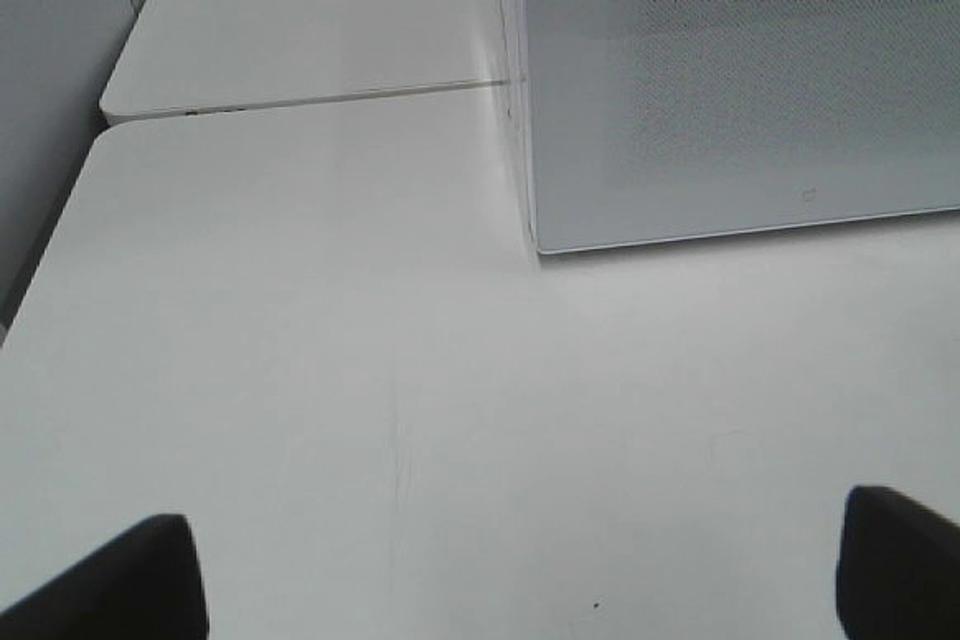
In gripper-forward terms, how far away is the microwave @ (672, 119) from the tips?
about 37.5 cm
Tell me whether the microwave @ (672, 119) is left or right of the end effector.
right
